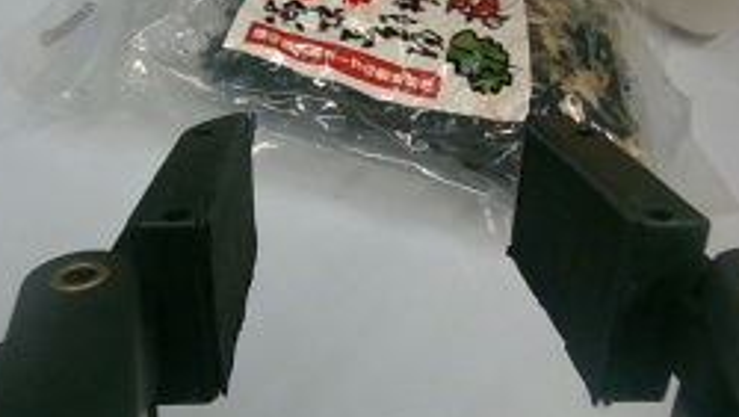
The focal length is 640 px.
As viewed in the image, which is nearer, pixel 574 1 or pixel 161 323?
pixel 161 323

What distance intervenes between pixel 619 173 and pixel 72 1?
0.837ft

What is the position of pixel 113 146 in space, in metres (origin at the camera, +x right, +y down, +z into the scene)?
(-0.093, -0.023, 0.230)

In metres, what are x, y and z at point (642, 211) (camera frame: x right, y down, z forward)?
(0.034, 0.000, 0.082)

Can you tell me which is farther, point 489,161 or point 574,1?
point 574,1

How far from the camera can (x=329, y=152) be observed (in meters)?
0.250

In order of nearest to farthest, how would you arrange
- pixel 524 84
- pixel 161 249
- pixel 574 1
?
pixel 161 249, pixel 524 84, pixel 574 1

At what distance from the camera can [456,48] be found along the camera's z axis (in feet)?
0.868

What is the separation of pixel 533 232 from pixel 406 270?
11.8 centimetres

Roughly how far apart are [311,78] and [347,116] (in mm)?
22

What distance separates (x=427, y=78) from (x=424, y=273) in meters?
0.081

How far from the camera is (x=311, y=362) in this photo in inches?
7.69

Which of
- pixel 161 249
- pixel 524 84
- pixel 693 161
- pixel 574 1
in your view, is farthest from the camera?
pixel 574 1

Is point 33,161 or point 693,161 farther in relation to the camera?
point 693,161

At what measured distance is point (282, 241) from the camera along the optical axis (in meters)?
0.221

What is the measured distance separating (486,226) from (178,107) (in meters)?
0.122

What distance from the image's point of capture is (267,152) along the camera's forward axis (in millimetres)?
244

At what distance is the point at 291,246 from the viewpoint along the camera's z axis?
22.0 centimetres

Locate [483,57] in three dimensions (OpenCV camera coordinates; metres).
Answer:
(0.046, -0.062, 0.263)

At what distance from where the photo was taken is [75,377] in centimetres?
6.0

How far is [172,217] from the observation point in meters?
0.081

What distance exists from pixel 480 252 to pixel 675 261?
15.5cm

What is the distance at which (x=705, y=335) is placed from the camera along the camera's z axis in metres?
0.076
